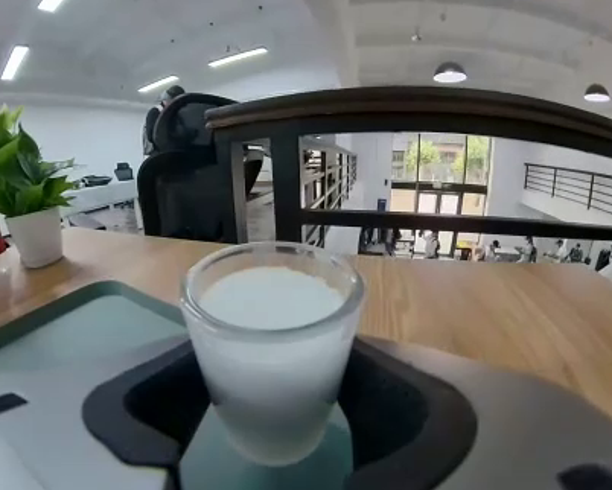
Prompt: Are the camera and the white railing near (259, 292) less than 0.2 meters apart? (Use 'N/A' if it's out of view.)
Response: N/A

Prompt: Estimate the camera's range to the tray near (72, 341). [m] Answer in a sentence. (Use 'N/A' if it's out of view.)
Response: From where the picture was taken, the tray near (72, 341) is about 0.15 meters away.

Prompt: At which pixel can you see a dark railing, and how far away, in m? (Use 'N/A' if it's out of view.)
Response: (466, 119), 0.35 meters

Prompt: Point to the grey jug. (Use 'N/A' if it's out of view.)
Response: N/A

